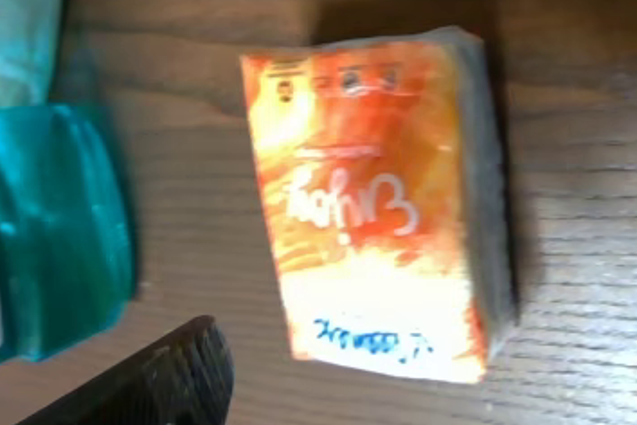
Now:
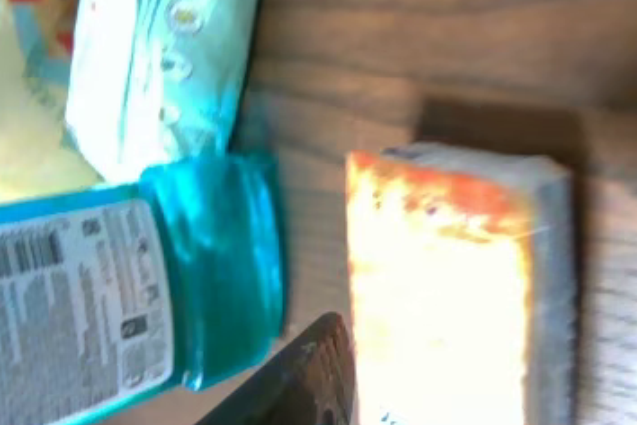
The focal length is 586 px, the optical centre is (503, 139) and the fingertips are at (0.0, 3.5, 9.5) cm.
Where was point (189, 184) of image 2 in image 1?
[3, 134]
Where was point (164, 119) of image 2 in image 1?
out of view
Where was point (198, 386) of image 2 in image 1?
[37, 356]
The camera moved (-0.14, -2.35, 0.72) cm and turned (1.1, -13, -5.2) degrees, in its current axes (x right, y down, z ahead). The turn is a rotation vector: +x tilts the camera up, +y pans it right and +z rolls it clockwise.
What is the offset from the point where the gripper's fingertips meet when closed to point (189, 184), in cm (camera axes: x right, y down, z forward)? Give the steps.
In image 1: (3, 134)
Lens distortion: small
Without the rotation = (3, 134) rotated by (-1.1, 13, 5.2) degrees = (200, 112)
Parallax in y = 112 - 184 = -72 px
Pixels from centre = 112 - 139 = -27 px
Depth = (focal length · move down - pixels from centre · move ahead) / parallax = (586 · (-2.35) - (-27) · 0.72) / (-72) = (-1377.1 - (-19.44)) / (-72) = -1357.66 / (-72) = 18.9 cm
Right of the camera = (x - centre x) · depth / focal length = (189 - 503) · 18.9 / 586 = -10.1 cm
Down from the camera = (y - centre y) · depth / focal length = (184 - 139) · 18.9 / 586 = 1.5 cm
Offset = (right, down, depth) - fingertips = (-10.1, 1.5, 18.9) - (0.0, 3.5, 9.5) = (-10.1, -2.0, 9.4) cm
Would closing now pinch that exact spot? no
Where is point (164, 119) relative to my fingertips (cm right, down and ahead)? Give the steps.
In image 1: out of view, so can't triangulate
Depth by eye ≈ 20.0 cm
Right of the camera = (x - centre x) · depth / focal length = (164 - 503) · 20.0 / 586 = -11.6 cm
Down from the camera = (y - centre y) · depth / focal length = (119 - 139) · 20.0 / 586 = -0.7 cm
Offset = (right, down, depth) - fingertips = (-11.6, -0.7, 20.0) - (0.0, 3.5, 9.5) = (-11.6, -4.2, 10.5) cm
Would closing now pinch that exact spot? no
